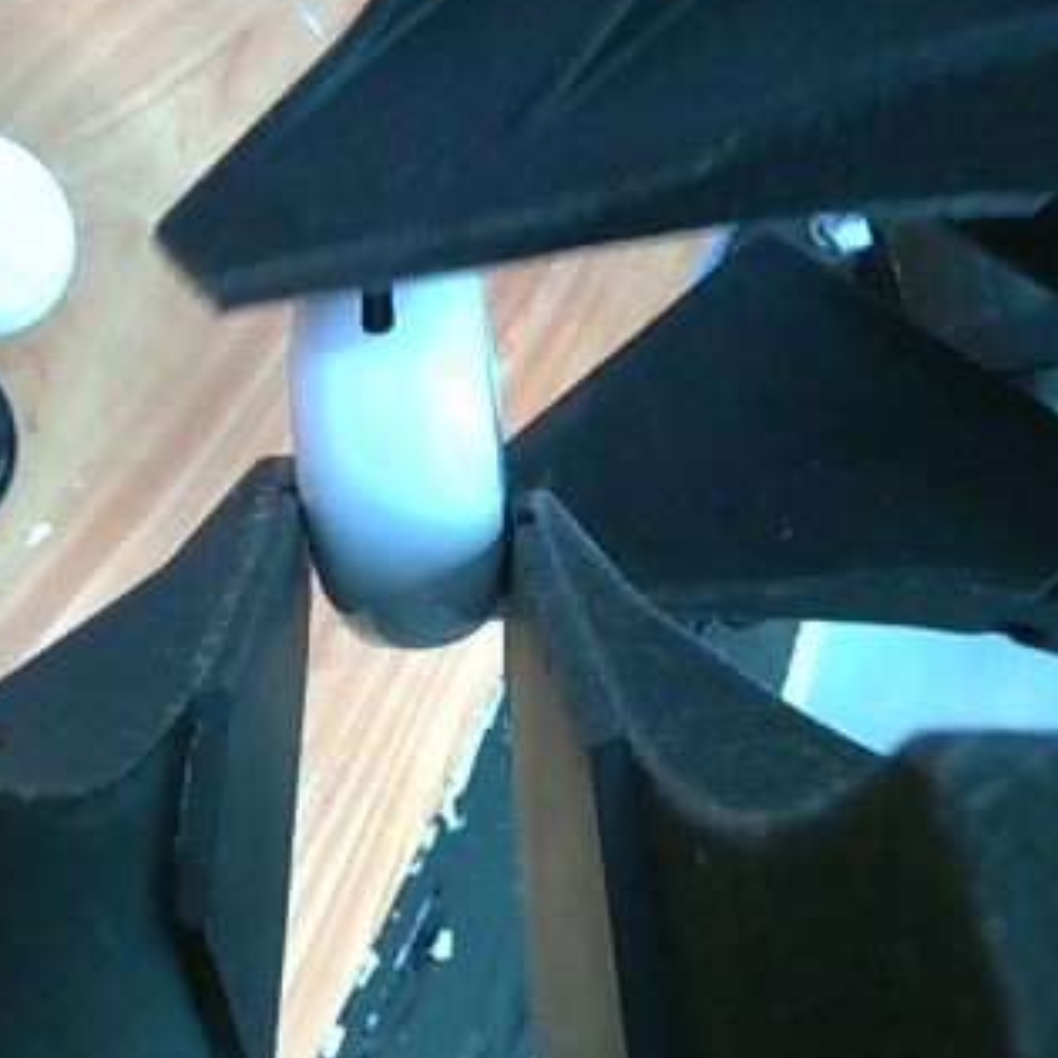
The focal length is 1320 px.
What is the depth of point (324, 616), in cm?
35.6
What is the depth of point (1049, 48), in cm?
8.8
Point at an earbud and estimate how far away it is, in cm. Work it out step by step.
Location: (401, 461)
Edge pixels: (297, 472), (501, 456)
Apparent size = sqrt((501 - 297)**2 + (472 - 456)**2) = 205 px
Actual size ~ 1.9 cm
Depth = focal length * actual size / apparent size = 1320 * 1.9 / 205 = 12.2 cm
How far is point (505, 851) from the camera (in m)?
0.38
